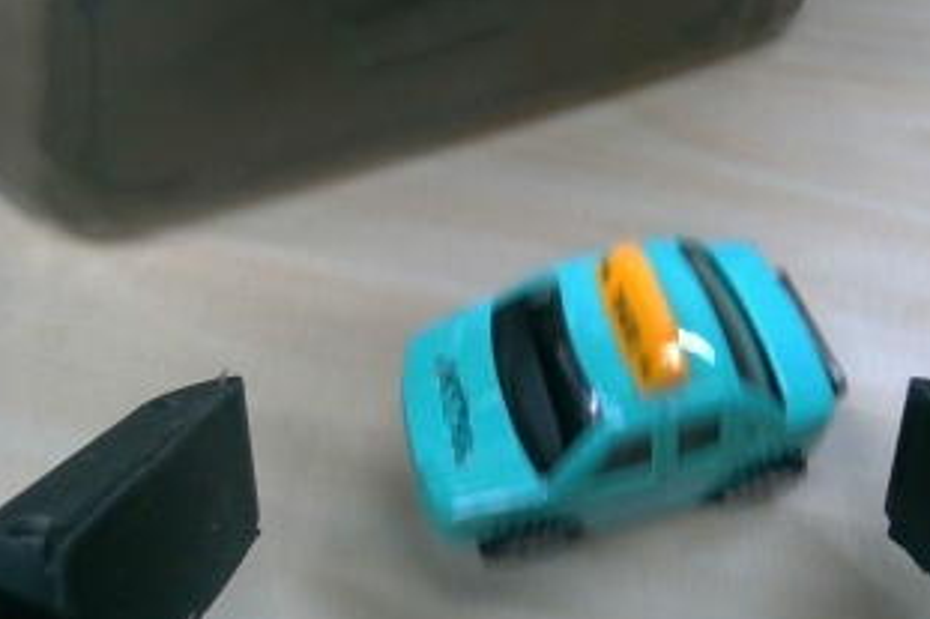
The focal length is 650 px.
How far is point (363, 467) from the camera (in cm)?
11.6
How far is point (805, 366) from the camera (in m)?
0.093
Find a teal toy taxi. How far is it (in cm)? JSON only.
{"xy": [632, 384], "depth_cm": 8.4}
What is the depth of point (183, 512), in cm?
6.6
